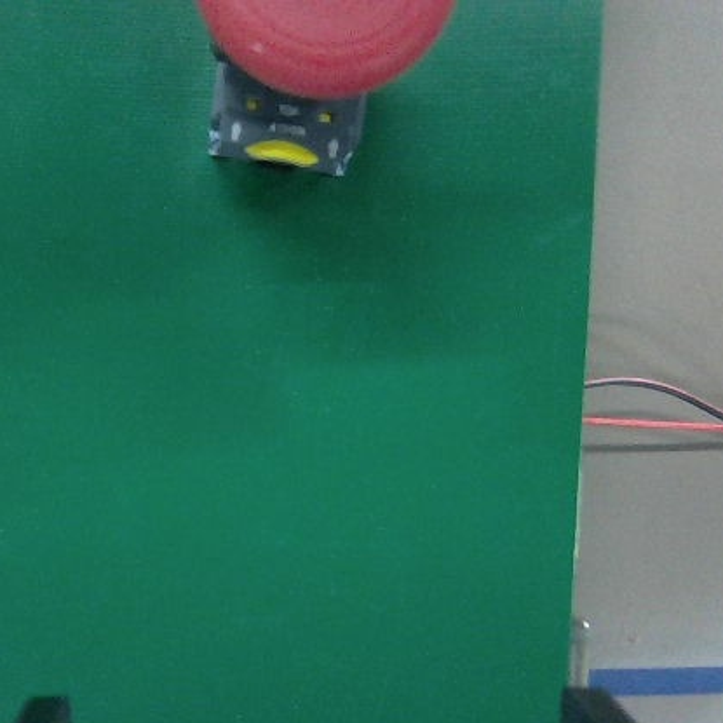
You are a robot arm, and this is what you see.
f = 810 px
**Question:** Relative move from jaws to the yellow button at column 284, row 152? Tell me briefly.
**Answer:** The fingertips need to go 0.5 cm to the left, 11.2 cm up and 1.5 cm forward.

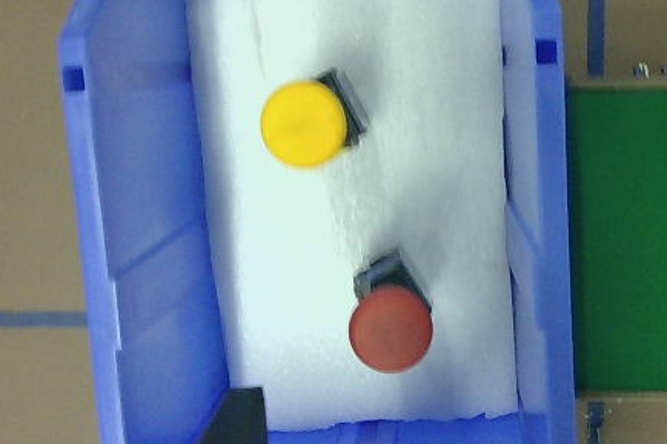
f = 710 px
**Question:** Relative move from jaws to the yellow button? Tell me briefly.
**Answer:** The fingertips need to go 6.7 cm to the left, 5.1 cm up and 17.3 cm forward.

